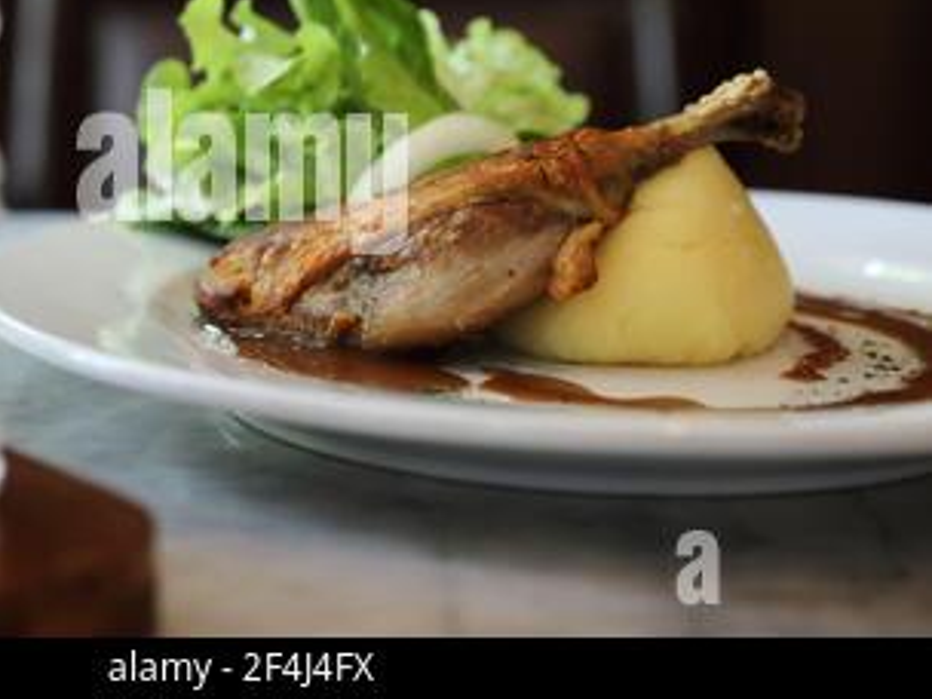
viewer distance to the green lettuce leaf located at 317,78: 1032 mm
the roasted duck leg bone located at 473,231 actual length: 173 mm
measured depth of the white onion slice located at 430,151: 954 mm
